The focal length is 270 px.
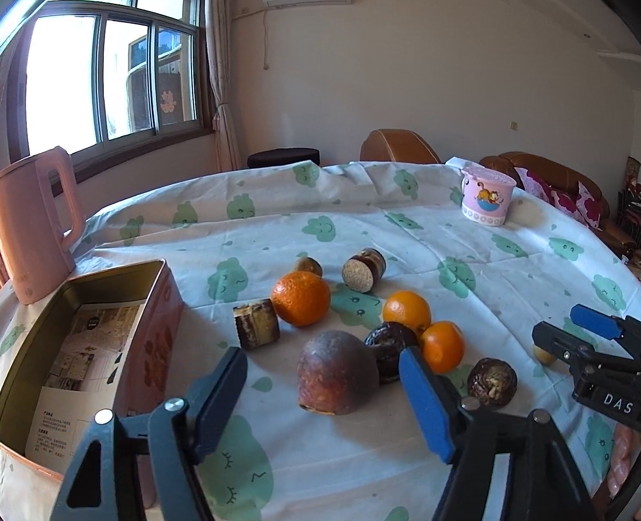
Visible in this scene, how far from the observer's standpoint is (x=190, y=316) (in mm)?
214

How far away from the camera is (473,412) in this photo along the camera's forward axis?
6.3cm

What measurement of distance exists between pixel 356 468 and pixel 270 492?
48mm

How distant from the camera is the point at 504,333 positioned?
0.591ft

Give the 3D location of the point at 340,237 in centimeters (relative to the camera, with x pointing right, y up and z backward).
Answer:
(2.6, 2.9, -33.8)

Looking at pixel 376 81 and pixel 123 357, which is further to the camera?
pixel 376 81

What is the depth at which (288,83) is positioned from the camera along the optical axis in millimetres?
2072

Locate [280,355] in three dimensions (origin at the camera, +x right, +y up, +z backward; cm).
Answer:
(-2.9, -6.8, -18.0)

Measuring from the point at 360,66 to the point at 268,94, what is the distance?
89.6 centimetres

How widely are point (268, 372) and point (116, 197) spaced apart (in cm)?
144.7

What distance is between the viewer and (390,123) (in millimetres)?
2196

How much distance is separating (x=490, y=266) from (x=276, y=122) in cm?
248.7

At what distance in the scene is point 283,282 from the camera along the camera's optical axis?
0.202 m

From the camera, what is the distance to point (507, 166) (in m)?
1.879

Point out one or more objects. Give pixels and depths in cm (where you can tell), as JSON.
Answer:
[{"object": "big brown fruit", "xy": [337, 373], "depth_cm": 12.2}, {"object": "desk", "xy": [331, 463], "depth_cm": 11.1}, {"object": "open tin", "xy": [78, 333]}]

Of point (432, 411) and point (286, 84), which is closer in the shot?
point (432, 411)

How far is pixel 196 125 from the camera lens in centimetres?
187.4

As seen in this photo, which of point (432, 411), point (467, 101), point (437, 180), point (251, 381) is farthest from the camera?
point (467, 101)
